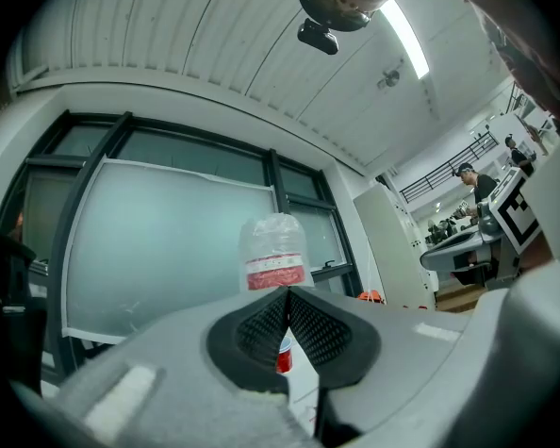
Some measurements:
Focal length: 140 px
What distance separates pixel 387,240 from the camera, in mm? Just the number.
1333
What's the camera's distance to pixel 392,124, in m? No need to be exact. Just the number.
1.70
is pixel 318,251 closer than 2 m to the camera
yes
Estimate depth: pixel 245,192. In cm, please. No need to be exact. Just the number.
131
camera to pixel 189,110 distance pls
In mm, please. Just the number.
1015
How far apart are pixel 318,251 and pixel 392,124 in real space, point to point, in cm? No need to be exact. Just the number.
248
